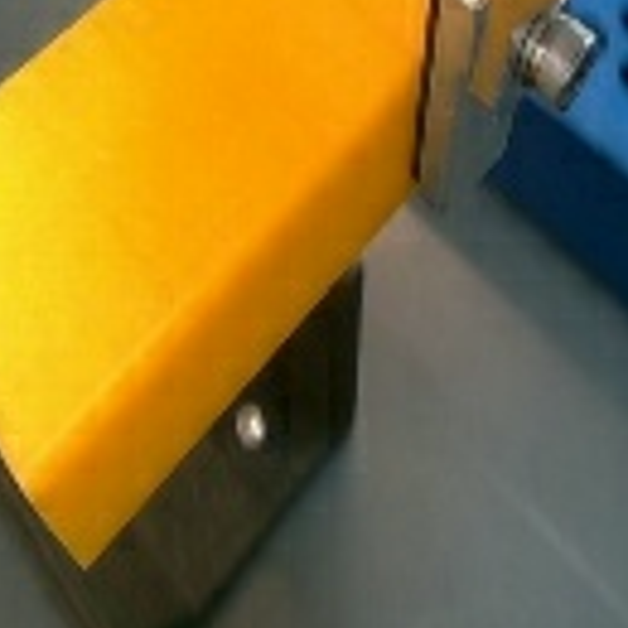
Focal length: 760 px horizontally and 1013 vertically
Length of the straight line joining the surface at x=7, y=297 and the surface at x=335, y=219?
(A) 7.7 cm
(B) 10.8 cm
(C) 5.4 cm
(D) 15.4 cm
(C)
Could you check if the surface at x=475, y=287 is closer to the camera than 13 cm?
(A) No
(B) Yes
(A)
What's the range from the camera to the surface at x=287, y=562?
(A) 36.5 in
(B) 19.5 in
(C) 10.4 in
(C)
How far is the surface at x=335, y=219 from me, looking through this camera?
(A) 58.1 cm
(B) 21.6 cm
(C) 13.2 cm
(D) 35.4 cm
(C)
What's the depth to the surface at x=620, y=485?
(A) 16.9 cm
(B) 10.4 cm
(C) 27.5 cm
(C)
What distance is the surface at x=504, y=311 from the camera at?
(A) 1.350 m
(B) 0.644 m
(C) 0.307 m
(C)
